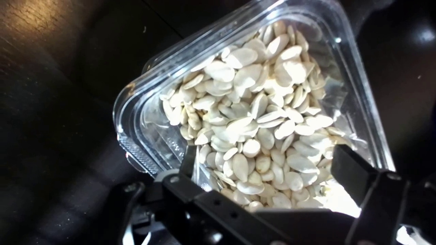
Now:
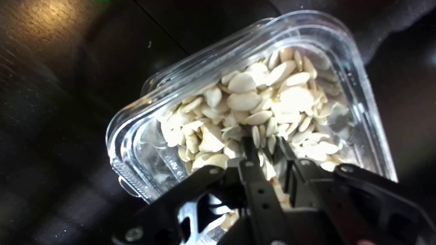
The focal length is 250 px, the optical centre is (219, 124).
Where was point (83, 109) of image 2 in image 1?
[83, 96]
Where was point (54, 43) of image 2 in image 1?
[52, 30]
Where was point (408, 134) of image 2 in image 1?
[394, 110]
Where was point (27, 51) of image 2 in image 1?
[24, 39]
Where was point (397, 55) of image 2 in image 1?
[380, 33]
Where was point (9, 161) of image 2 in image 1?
[10, 151]
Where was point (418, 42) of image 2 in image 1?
[399, 20]
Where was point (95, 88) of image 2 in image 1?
[93, 75]
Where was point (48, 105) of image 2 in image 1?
[47, 94]
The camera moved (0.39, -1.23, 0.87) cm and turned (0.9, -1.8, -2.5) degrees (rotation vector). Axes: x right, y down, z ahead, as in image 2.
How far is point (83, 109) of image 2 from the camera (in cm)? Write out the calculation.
In image 1: (83, 96)
Lens distortion: small
Corrected for the turn = (83, 96) rotated by (-0.9, 1.8, 2.5) degrees = (94, 95)
Shift in y = 95 - 109 = -14 px
Pixels from centre = 95 - 124 = -29 px
Depth = (focal length * move down - pixels from centre * move ahead) / shift = (250 * (-1.23) - (-29) * 0.87) / (-14) = (-307.5 - (-25.23)) / (-14) = -282.27 / (-14) = 20.2 cm
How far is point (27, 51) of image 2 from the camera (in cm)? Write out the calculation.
In image 1: (24, 39)
Lens distortion: small
Corrected for the turn = (24, 39) rotated by (-0.9, 1.8, 2.5) degrees = (41, 37)
Shift in x = 41 - 27 = 14 px
Pixels from centre = 41 - 219 = -178 px
Depth = (focal length * move right - pixels from centre * move ahead) / shift = (250 * 0.39 - (-178) * 0.87) / 14 = (97.5 - (-154.86)) / 14 = 252.36 / 14 = 18.0 cm
